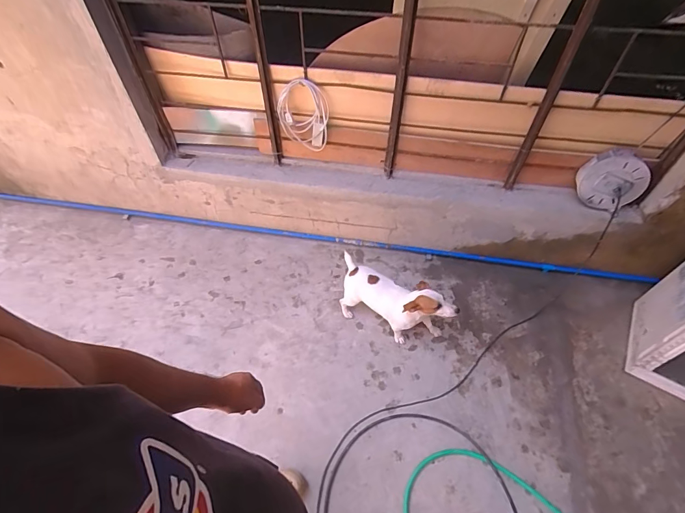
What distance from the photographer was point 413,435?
55.36 inches

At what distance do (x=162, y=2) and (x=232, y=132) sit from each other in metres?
0.52

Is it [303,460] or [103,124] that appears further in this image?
[103,124]

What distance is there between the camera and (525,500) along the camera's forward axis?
1.26m

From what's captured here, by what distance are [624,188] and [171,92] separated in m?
1.86

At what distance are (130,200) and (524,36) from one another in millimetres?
1886

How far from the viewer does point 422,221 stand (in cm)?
176.2

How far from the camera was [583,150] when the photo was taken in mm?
1431

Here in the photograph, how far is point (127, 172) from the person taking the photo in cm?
181.4

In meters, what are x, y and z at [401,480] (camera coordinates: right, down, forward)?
(0.207, 0.779, 1.311)

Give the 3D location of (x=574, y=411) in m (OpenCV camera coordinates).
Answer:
(0.899, 0.599, 1.458)

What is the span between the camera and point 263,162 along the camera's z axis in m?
1.77

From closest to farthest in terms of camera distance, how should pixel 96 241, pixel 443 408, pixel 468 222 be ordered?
pixel 443 408, pixel 468 222, pixel 96 241

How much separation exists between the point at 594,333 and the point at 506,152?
34.84 inches

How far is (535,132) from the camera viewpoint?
142.5cm

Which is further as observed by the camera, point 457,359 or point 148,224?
point 148,224

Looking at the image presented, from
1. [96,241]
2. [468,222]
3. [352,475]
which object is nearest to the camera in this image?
[352,475]

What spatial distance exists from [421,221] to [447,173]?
241 millimetres

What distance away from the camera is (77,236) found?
6.462 ft

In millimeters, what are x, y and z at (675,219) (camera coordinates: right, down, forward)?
(1321, -146, 1496)

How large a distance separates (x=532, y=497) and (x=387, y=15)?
1676 millimetres

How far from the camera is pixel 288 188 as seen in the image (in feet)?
5.75

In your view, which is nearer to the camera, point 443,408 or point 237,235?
point 443,408
